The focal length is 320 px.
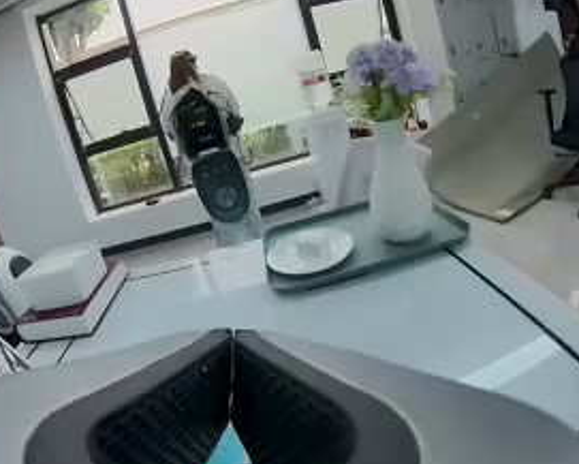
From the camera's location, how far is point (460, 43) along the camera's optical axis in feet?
7.718

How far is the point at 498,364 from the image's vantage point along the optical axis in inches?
11.77

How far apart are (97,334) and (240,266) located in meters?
0.283

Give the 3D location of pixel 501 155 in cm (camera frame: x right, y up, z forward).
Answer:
(162.5, 52.8, 225.4)

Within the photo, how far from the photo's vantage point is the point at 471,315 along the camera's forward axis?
36.9 centimetres

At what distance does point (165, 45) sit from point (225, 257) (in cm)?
285.3

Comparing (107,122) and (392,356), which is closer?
(392,356)

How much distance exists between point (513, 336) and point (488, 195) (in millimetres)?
2205

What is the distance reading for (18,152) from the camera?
2.448 metres

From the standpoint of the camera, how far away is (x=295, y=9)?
2.681m

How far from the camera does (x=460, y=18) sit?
7.437ft

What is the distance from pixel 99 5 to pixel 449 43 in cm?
324.8

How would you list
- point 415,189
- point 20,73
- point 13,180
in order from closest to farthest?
point 415,189, point 20,73, point 13,180

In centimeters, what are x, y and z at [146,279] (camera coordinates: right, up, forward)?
(-29.6, -10.6, 64.1)

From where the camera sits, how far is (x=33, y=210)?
105.93 inches

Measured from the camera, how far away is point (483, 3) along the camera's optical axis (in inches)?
88.45

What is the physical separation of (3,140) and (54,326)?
3.238 metres

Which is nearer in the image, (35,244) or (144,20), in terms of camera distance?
(144,20)

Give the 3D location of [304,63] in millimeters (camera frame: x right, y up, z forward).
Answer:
(150, 1336, 2370)

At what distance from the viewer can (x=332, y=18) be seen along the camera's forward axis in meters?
2.782

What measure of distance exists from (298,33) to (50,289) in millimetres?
3110

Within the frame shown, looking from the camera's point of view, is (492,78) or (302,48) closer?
(492,78)

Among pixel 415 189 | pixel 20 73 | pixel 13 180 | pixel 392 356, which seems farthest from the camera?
pixel 13 180
